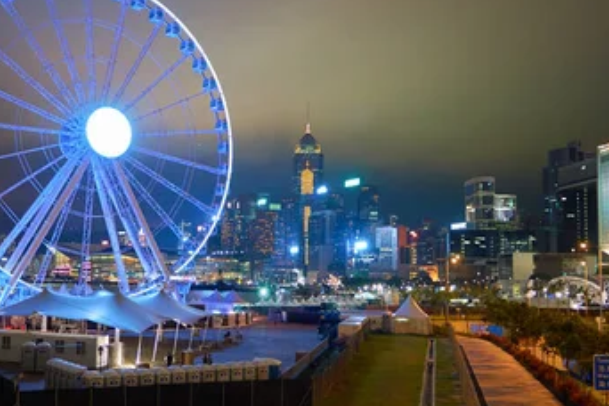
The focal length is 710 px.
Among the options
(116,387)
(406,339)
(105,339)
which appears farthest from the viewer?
(406,339)

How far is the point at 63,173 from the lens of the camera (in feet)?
133

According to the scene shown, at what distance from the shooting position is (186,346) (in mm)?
41482

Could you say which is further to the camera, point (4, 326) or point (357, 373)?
point (4, 326)

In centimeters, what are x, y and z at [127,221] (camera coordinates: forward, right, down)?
(4246, -1088, 115)

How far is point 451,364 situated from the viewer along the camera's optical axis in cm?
4196

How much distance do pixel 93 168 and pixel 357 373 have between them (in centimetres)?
1948

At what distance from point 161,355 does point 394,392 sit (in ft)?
44.7

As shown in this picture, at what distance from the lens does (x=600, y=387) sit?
797 inches

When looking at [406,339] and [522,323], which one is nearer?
[522,323]

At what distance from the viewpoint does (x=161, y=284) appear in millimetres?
49007

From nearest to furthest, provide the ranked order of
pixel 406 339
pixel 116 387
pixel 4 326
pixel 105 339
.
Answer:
pixel 116 387 < pixel 105 339 < pixel 4 326 < pixel 406 339

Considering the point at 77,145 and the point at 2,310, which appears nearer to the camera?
the point at 2,310

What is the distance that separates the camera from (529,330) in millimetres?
40191

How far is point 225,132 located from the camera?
46352mm

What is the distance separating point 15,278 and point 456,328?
4855 centimetres

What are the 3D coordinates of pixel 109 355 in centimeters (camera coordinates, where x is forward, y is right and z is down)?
(3140, -891, 697)

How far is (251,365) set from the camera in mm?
26042

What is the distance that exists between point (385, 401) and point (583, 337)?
9938mm

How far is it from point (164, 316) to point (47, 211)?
1220 centimetres

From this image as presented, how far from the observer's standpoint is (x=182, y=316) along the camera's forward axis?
36.3 m

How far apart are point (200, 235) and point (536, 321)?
73.9 feet

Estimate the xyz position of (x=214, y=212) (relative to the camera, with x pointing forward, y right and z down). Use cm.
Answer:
(4672, -603, 67)
